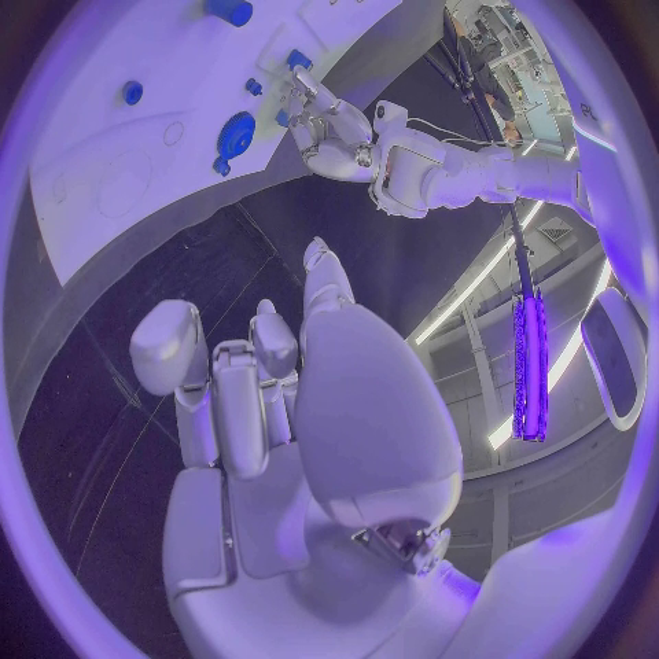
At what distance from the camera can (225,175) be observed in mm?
218

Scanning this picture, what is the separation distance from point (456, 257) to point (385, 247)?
551mm

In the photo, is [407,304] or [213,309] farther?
[407,304]

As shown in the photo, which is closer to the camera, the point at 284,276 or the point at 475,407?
the point at 284,276

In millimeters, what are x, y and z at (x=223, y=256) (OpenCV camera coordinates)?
(-490, -283, 798)

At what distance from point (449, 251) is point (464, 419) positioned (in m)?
2.252

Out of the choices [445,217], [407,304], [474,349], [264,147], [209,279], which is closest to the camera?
[264,147]

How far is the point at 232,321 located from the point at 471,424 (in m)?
3.083

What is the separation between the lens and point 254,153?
0.894 feet

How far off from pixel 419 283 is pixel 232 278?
1189mm

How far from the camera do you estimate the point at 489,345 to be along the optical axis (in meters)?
2.159

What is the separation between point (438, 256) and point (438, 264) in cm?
5.0

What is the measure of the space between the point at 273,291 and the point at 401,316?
94.2cm

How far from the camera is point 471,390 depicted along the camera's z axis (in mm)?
2249

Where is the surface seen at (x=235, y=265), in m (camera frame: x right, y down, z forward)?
(-0.448, -0.256, 0.856)

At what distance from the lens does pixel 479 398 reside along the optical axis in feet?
6.981

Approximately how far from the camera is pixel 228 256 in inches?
32.35

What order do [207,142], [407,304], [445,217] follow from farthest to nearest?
[407,304] → [445,217] → [207,142]

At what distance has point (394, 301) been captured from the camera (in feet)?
4.235

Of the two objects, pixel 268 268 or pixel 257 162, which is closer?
pixel 257 162

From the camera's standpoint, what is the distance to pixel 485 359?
6.200ft

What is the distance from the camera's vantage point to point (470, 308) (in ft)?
8.139

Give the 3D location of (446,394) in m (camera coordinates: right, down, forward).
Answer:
(1.980, 0.852, 2.537)
